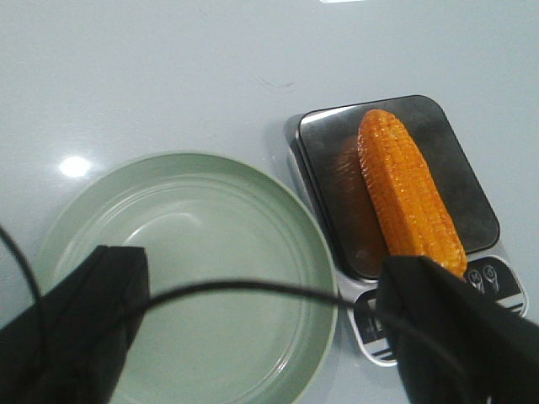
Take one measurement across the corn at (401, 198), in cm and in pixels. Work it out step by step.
Real span ≈ 4.4 cm
Edges: (374, 210), (434, 185)
Span in the image = √((434 − 374)² + (210 − 185)²) = 65 px
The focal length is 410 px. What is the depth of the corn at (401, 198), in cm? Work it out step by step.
Depth = focal length × real span / span in the image = 410 × 4.4 / 65 = 27.8 cm
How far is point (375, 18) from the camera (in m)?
0.458
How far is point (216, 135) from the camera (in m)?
0.359
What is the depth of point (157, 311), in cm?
28.3
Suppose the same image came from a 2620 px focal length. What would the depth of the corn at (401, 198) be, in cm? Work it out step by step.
Depth = focal length × real span / span in the image = 2620 × 4.4 / 65 = 177.4 cm
